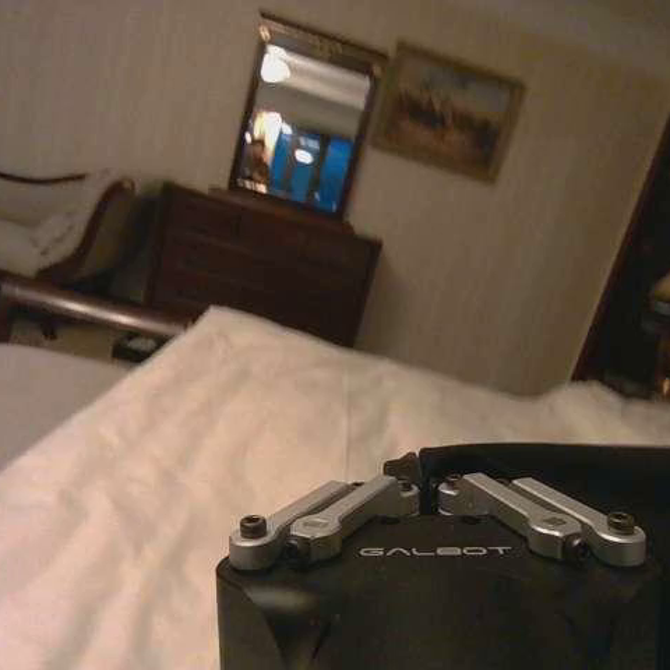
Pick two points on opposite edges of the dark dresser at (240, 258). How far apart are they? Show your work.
True span ≈ 109.8 cm
Edges: (155, 242), (368, 283)
Apparent span = √((368 - 155)² + (283 - 242)²) = 217 px
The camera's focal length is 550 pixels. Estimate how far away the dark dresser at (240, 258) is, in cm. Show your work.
Distance from the camera = focal length × true span / apparent span = 550 × 109.8 / 217 = 278.3 cm
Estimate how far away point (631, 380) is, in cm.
318.9
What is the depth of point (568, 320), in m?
3.590
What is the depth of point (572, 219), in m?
3.430
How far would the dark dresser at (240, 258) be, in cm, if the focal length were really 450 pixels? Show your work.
Distance from the camera = focal length × true span / apparent span = 450 × 109.8 / 217 = 227.7 cm
